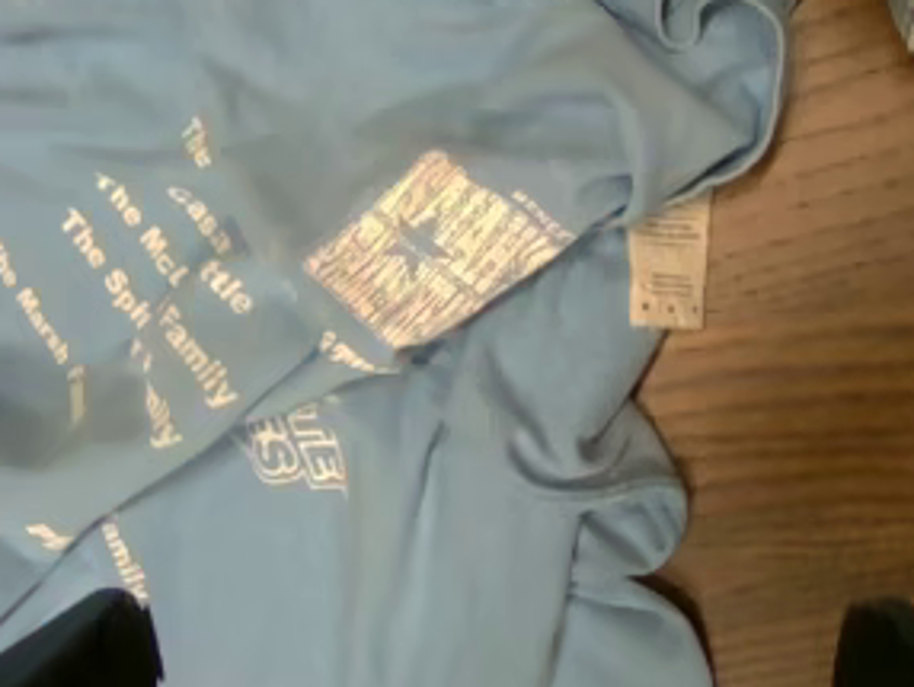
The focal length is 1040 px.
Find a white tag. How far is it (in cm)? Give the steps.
Position in the image: (669, 241)
Opposite edges: (629, 257), (706, 263)
Size in the image = √((706 - 629)² + (263 - 257)²) = 77 px
Actual size ≈ 2.2 cm
Depth = focal length × actual size / size in the image = 1040 × 2.2 / 77 = 29.7 cm
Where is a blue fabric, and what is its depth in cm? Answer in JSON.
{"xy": [142, 317], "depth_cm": 34.5}
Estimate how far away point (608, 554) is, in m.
0.303
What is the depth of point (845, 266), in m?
0.285
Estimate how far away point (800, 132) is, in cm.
28.7
